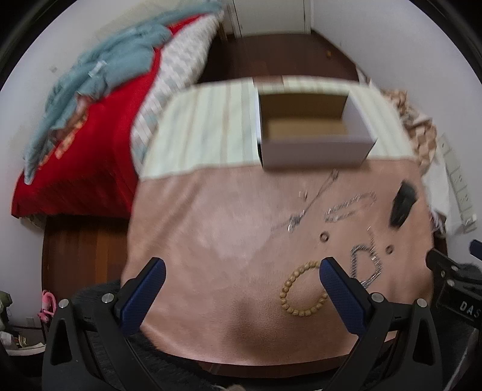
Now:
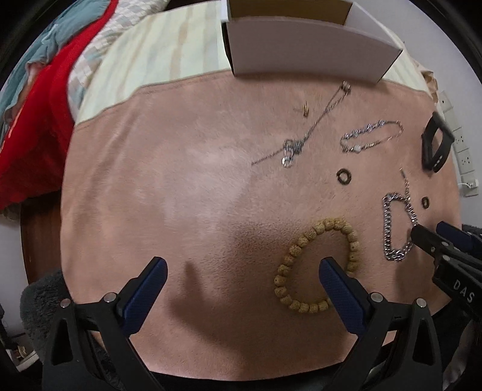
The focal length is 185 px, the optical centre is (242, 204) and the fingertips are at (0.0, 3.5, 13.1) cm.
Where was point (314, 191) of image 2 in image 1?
[305, 245]
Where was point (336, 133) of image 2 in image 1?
[323, 209]
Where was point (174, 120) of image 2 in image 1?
[225, 196]
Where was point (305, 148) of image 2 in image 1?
[302, 220]
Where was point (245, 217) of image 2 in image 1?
[265, 258]
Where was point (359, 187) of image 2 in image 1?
[334, 243]
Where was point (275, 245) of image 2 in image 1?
[280, 274]
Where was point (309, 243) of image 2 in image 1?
[300, 275]
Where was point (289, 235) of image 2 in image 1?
[289, 269]
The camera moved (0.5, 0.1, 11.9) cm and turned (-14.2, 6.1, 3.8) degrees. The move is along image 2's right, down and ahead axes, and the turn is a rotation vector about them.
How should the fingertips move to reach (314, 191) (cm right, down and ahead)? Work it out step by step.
Same point in image 1: (305, 245)
Lens distortion: small
Without the rotation = (305, 245) rotated by (14.2, -6.1, -3.8) degrees = (284, 195)
Disparity in x = 284 − 314 = -30 px
Pixels from centre = 284 − 242 = 42 px
Depth = (focal length × move right − pixels from centre × move ahead) / disparity = (185 × 0.5 − 42 × 11.9) / (-30) = (92.5 − 499.8) / (-30) = -407.3 / (-30) = 13.6 cm
Right of the camera ≈ 5.6 cm
Down from the camera ≈ -1.0 cm
From the fingertips = (right, down, depth) − fingertips = (5.6, -1.0, 13.6) − (0.0, 3.5, 13.1) = (5.6, -4.5, 0.5) cm
Between the fingers? no
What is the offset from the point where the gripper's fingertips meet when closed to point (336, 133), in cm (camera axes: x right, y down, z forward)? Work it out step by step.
Same point in image 1: (323, 209)
Lens distortion: too large to triangulate
Depth ≈ 14.4 cm
Right of the camera ≈ 8.6 cm
Down from the camera ≈ -6.5 cm
From the fingertips = (right, down, depth) − fingertips = (8.6, -6.5, 14.4) − (0.0, 3.5, 13.1) = (8.6, -10.0, 1.3) cm
Between the fingers? no
